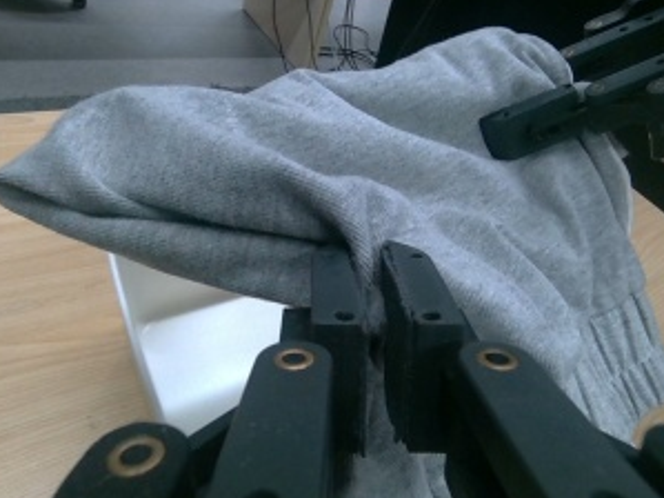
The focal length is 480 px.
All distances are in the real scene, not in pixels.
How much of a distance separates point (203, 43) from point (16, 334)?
1.764m

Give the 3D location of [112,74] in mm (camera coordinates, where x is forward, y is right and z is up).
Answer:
(1516, -701, 556)

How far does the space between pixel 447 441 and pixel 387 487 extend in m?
0.030

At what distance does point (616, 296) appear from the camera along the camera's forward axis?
0.704ft

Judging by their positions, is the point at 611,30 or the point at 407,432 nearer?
the point at 407,432

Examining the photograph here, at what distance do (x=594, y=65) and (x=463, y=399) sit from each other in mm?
212

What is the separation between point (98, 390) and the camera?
279mm

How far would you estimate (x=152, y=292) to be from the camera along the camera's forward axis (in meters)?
0.311

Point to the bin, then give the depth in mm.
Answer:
(189, 345), 315 mm

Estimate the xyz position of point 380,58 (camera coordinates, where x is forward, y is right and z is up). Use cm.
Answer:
(173.5, 17.4, 67.9)

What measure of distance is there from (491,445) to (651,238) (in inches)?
25.02

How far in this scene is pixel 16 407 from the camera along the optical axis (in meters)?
0.260

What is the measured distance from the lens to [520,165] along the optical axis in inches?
8.27

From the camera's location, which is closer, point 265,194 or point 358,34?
point 265,194

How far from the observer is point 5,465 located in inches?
9.46

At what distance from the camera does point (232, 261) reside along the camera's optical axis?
11.0cm

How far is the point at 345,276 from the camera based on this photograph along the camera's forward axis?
9.4 cm

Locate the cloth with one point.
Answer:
[292, 165]

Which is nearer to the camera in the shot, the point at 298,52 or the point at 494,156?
the point at 494,156
